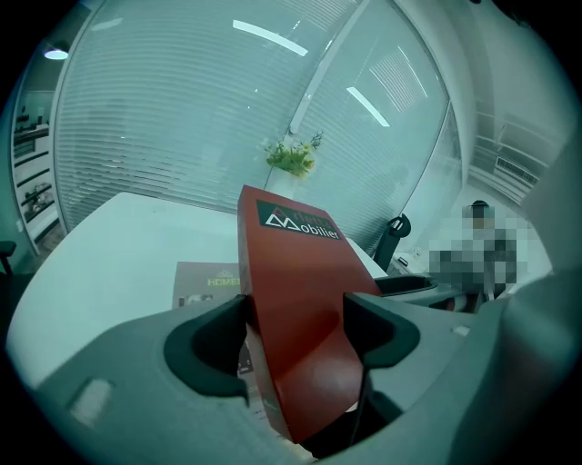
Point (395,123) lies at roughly 52.0 centimeters from the camera.
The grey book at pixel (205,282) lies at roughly 20.3 centimeters from the camera.
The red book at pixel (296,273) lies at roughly 10.0 centimeters from the camera.
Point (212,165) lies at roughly 41.5 centimeters from the camera.
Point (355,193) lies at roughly 71.0 centimeters from the camera.
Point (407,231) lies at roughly 89.4 centimeters from the camera.
